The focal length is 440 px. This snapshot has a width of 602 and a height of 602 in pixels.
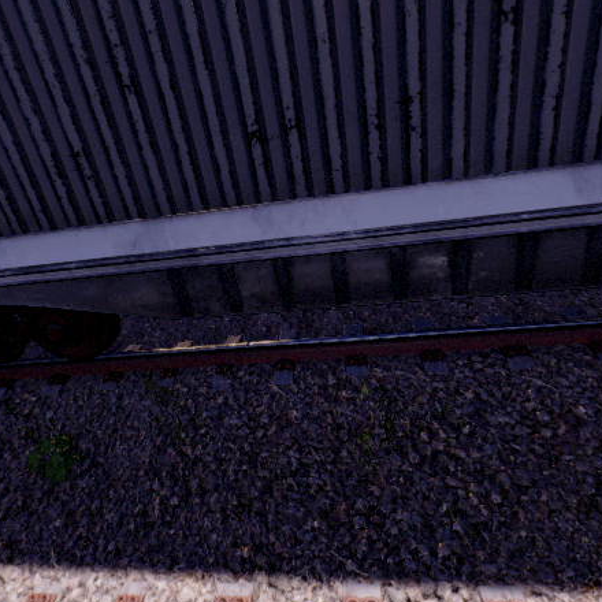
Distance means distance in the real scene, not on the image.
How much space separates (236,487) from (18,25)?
3.69 metres

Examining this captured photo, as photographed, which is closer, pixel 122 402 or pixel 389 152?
pixel 389 152

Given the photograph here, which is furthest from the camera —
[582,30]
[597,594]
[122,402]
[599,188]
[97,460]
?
[122,402]

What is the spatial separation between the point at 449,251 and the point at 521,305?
1.77 m

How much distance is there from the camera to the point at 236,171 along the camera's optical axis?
3.28m

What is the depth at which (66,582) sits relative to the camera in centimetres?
282

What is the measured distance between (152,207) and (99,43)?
122 cm

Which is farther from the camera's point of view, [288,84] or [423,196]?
[423,196]

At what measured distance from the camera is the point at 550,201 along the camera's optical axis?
10.1 feet

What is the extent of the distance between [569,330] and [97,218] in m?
4.19

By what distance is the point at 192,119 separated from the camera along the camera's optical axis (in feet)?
10.1

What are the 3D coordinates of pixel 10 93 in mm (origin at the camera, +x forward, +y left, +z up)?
(3056, 2205, 1571)

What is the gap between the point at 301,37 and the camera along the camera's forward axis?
277cm

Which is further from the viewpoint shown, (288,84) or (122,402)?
(122,402)

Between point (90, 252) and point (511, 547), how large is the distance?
3573mm

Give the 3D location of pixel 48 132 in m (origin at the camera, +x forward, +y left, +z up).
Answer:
(3.19, 1.97, 1.32)

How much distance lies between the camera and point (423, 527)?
292cm

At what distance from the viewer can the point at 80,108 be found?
122 inches

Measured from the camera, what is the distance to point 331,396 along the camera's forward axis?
3.97m

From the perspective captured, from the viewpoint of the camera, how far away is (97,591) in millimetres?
2753

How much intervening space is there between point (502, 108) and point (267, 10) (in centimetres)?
167

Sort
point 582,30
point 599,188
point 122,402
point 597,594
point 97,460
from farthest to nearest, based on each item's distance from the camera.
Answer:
point 122,402 → point 97,460 → point 599,188 → point 582,30 → point 597,594

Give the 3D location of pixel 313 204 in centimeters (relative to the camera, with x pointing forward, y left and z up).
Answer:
(329, -9, 74)
